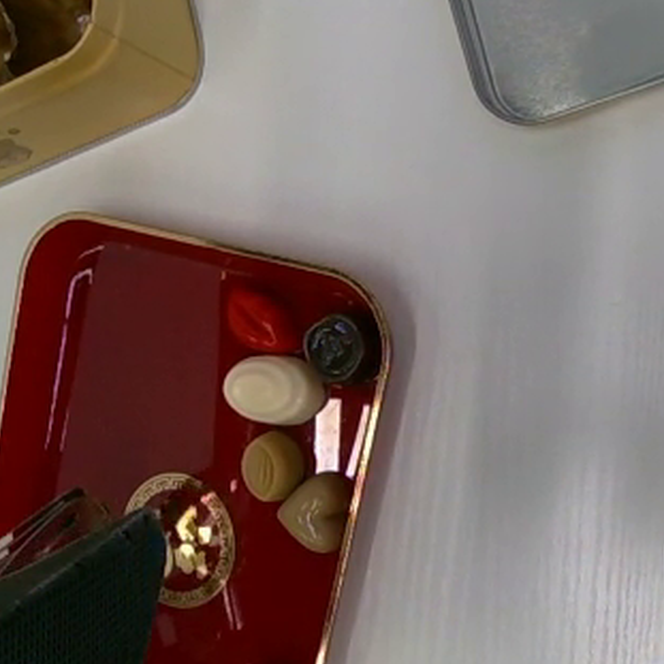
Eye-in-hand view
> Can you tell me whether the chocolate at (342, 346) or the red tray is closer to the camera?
the chocolate
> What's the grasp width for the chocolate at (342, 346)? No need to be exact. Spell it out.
three centimetres
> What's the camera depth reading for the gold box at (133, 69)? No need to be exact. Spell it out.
twenty-nine centimetres
